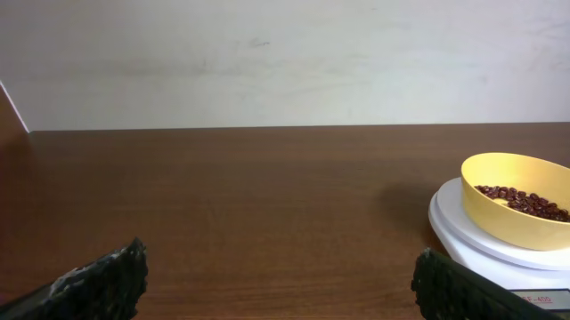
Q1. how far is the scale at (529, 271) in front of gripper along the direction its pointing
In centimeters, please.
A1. 12.0 cm

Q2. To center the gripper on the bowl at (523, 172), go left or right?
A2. Right

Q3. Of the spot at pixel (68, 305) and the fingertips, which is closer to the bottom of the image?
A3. The spot at pixel (68, 305)

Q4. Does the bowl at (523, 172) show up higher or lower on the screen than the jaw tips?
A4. Higher

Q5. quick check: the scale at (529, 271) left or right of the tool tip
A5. Right

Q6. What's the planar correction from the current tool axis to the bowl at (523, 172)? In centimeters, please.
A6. Right by 26.9 cm, then down by 8.2 cm

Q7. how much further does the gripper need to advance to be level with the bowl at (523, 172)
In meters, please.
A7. 0.214 m

